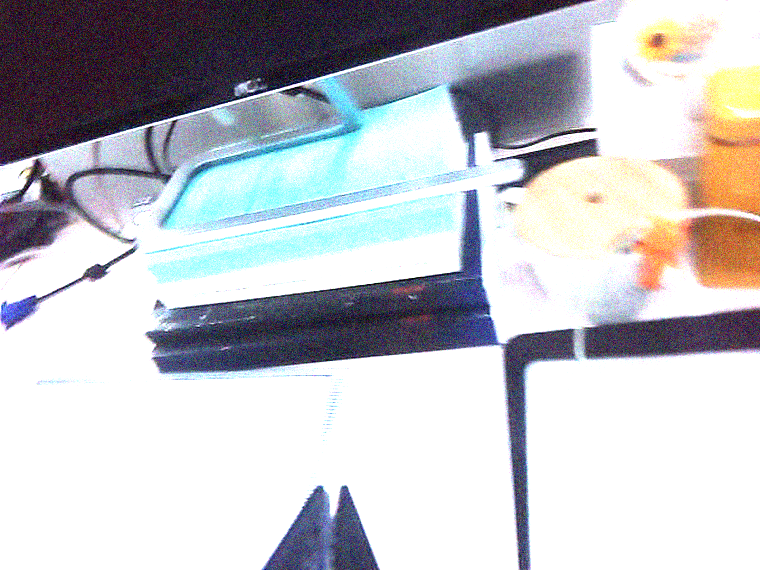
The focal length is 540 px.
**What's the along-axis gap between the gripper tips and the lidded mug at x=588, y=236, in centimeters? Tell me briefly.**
23.9 centimeters forward.

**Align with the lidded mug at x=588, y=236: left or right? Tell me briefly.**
From what I can see, right.

